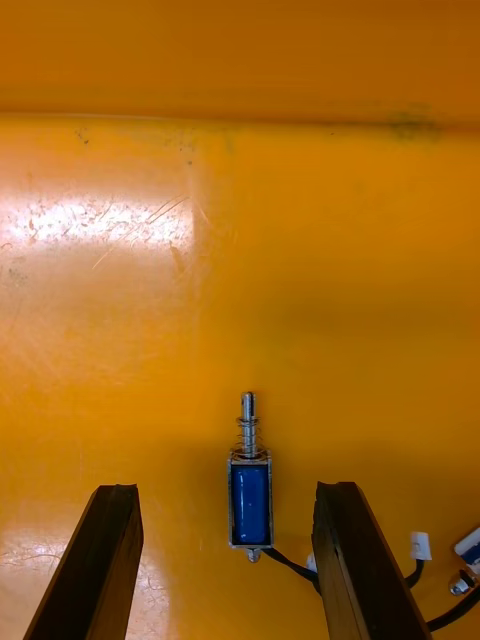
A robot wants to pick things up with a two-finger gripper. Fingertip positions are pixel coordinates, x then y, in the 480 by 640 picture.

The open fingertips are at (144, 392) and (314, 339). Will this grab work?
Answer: No

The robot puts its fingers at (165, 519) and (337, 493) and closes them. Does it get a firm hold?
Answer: Yes

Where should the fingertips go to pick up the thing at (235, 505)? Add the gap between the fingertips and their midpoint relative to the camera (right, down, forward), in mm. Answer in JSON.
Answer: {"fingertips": [[199, 479], [301, 475]], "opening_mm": 37, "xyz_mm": [7, 62, 144]}

